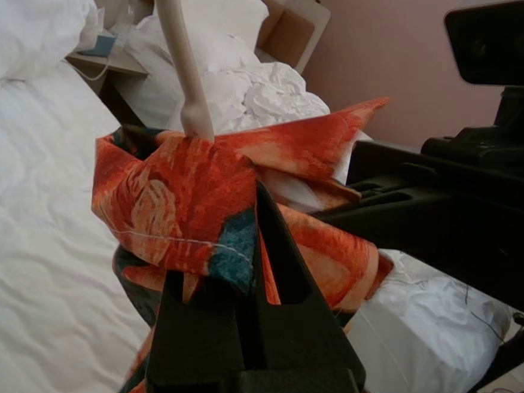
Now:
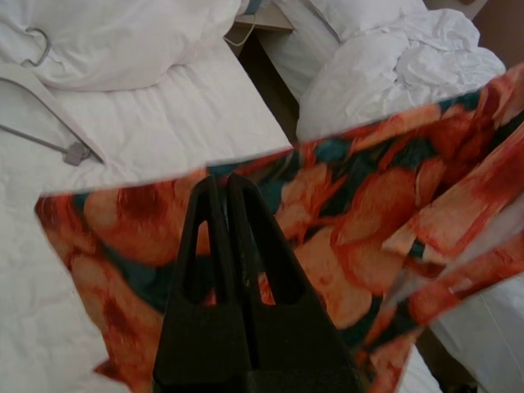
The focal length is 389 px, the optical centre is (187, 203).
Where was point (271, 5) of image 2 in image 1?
[124, 53]
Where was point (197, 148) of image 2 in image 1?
[37, 156]
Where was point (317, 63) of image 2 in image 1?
[173, 102]
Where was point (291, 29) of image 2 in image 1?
[145, 74]
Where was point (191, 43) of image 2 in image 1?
[29, 53]
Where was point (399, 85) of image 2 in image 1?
[249, 116]
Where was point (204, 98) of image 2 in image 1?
[47, 111]
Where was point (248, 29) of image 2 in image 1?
[101, 69]
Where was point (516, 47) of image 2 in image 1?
[332, 103]
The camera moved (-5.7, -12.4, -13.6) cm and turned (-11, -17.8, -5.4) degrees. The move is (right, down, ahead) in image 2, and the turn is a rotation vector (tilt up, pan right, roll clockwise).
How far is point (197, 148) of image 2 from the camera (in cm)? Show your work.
Same point in image 1: (37, 156)
Lens distortion: small
Corrected for the turn = (37, 156) rotated by (11, 17.8, 5.4) degrees = (170, 75)
Shift in y = 75 - 148 = -73 px
Pixels from centre = 75 - 203 = -128 px
Depth = (focal length * move down - pixels from centre * move ahead) / shift = (389 * (-12.4) - (-128) * (-13.6)) / (-73) = (-4823.6 - 1740.8) / (-73) = -6564.4 / (-73) = 89.9 cm
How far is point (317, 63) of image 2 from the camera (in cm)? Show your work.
Same point in image 1: (173, 102)
Lens distortion: small
Corrected for the turn = (173, 102) rotated by (11, 17.8, 5.4) degrees = (315, 15)
Shift in y = 15 - 63 = -48 px
Pixels from centre = 15 - 203 = -188 px
Depth = (focal length * move down - pixels from centre * move ahead) / shift = (389 * (-12.4) - (-188) * (-13.6)) / (-48) = (-4823.6 - 2556.8) / (-48) = -7380.4 / (-48) = 153.8 cm
